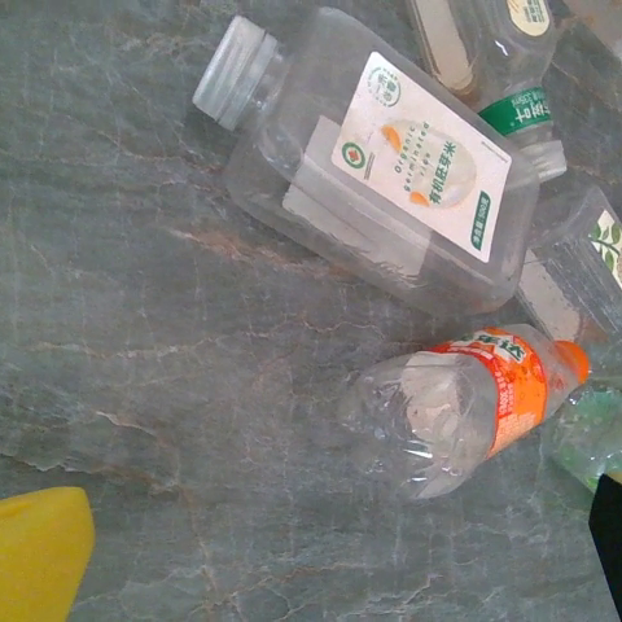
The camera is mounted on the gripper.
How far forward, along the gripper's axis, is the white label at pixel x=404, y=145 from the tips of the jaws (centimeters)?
15.8 cm

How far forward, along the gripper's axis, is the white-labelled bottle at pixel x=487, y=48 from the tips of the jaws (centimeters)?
23.2 cm

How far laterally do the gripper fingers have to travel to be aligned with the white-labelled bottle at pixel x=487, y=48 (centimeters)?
Right 7.7 cm

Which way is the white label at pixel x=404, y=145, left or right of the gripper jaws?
Right

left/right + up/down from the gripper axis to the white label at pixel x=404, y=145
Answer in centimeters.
Right 2.7 cm, up 4.1 cm

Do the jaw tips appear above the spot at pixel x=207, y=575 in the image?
Yes

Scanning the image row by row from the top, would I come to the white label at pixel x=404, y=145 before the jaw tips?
Yes

